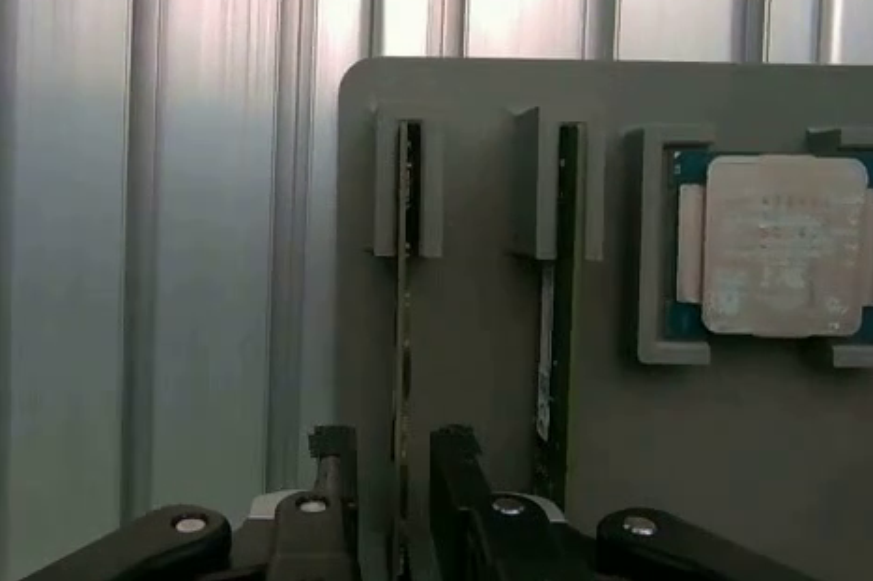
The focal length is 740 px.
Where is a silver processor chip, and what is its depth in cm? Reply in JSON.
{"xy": [782, 243], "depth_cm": 17.3}
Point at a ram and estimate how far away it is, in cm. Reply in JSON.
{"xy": [402, 307], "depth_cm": 16.8}
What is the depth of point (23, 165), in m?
0.198
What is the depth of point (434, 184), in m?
0.166
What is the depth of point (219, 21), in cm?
19.7
